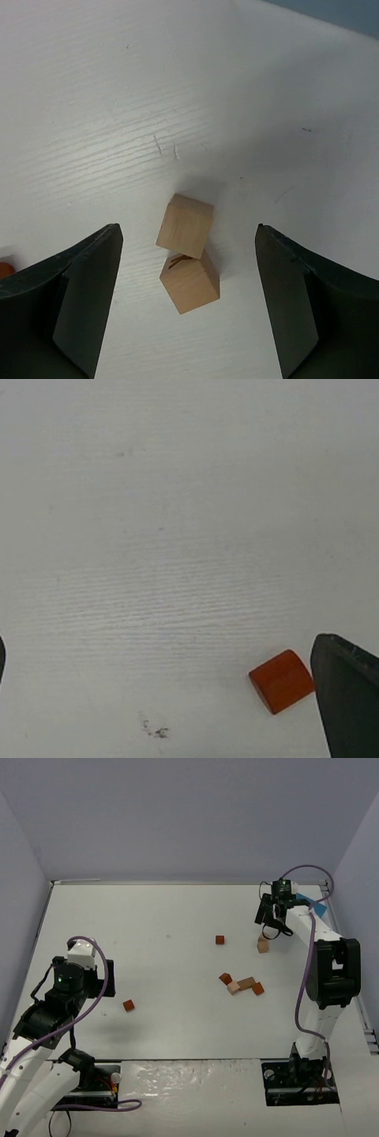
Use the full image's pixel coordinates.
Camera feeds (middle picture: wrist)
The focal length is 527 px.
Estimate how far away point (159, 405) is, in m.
0.36
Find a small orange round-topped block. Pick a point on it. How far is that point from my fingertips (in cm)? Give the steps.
Where the fingertips would meet: at (156, 643), depth ≈ 14.9 cm
Small orange round-topped block: at (281, 680), depth ≈ 30.7 cm
Ahead = object depth - fingertip depth = 30.7 - 14.9 = 15.8 cm
Right of the fingertips ≈ 6.7 cm
Down from the fingertips ≈ 4.0 cm
Total distance = sqrt(ahead^2 + right^2 + down^2) = sqrt(15.8^2 + 6.7^2 + 4.0^2) = 17.6 cm
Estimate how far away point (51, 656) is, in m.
0.33
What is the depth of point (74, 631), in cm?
33.6
